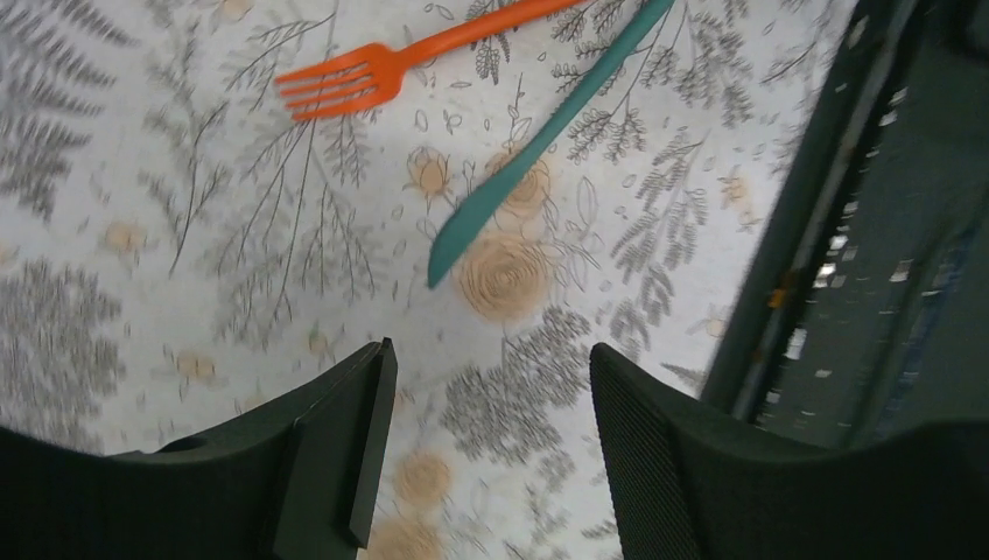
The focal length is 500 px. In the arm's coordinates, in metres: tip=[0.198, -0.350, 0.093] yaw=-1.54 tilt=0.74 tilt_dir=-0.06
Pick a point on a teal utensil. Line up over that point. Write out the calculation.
Teal utensil: pixel (462, 228)
Going straight down, the gripper lands at: (477, 303)
Gap right in the image ~ -0.007 m
Gap up in the image ~ 0.033 m
Image right, in the arm's axes = (cos(yaw), sin(yaw)) = (cos(-1.54), sin(-1.54)) = (0.031, -1.000)
Image up, in the arm's axes = (-sin(yaw), cos(yaw)) = (1.000, 0.031)
Move = gap right * image right + gap up * image up = -0.007 * (0.031, -1.000) + 0.033 * (1.000, 0.031) = (0.033, 0.008) m
Target = tip + move = (0.198, -0.350) + (0.033, 0.008) = (0.231, -0.342) m
Length of the move = sqrt(0.033**2 + 0.008**2) = 0.034 m
Lined up already (within 0.02 m)? 0.034 >= 0.02, so no
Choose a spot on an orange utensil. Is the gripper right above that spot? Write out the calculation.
Orange utensil: pixel (355, 81)
Going straight down, the gripper lands at: (477, 303)
Gap right in the image ~ -0.051 m
Gap up in the image ~ 0.093 m
Image right, in the arm's axes = (cos(yaw), sin(yaw)) = (cos(-1.54), sin(-1.54)) = (0.031, -1.000)
Image up, in the arm's axes = (-sin(yaw), cos(yaw)) = (1.000, 0.031)
Move = gap right * image right + gap up * image up = -0.051 * (0.031, -1.000) + 0.093 * (1.000, 0.031) = (0.091, 0.054) m
Target = tip + move = (0.198, -0.350) + (0.091, 0.054) = (0.289, -0.296) m
Length of the move = sqrt(0.091**2 + 0.054**2) = 0.106 m
Lined up (within 0.02 m)? 0.106 >= 0.02, so no
